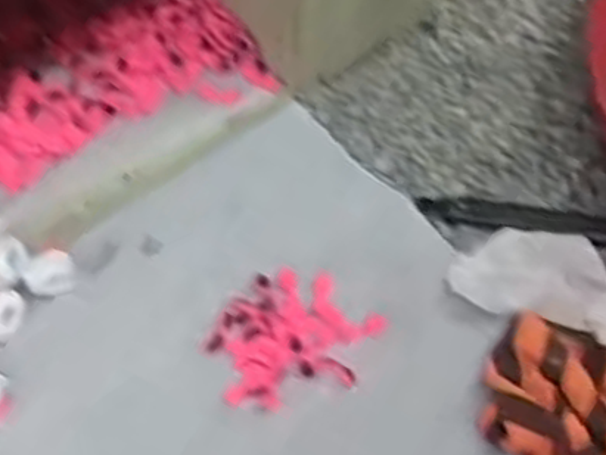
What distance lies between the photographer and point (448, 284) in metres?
0.497

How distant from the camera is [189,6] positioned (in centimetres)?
54.0

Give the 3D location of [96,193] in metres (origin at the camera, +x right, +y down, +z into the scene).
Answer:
(-0.108, -0.018, 0.500)

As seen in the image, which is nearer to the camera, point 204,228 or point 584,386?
point 584,386

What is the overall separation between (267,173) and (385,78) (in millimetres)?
99

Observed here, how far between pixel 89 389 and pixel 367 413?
13.5 cm

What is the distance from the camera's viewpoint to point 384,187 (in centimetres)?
52.6

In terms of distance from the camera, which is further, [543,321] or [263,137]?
[263,137]

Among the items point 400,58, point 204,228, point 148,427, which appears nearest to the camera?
point 148,427

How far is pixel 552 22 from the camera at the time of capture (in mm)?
597

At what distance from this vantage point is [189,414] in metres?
0.456

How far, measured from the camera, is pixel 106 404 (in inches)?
17.83

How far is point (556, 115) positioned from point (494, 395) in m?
0.190

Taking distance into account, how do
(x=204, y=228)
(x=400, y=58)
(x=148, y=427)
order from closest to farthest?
(x=148, y=427)
(x=204, y=228)
(x=400, y=58)

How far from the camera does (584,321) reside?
48.0 centimetres

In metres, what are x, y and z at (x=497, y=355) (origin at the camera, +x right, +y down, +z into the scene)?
(0.096, 0.063, 0.467)

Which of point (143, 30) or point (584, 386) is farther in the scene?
point (143, 30)

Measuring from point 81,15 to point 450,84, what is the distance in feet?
0.709

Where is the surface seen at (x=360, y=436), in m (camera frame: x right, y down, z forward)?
(0.028, 0.101, 0.455)

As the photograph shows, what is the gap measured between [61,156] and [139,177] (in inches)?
1.63

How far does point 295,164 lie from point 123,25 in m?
0.124

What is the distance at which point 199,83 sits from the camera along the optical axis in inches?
20.69

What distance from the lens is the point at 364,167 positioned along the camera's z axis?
0.534 metres
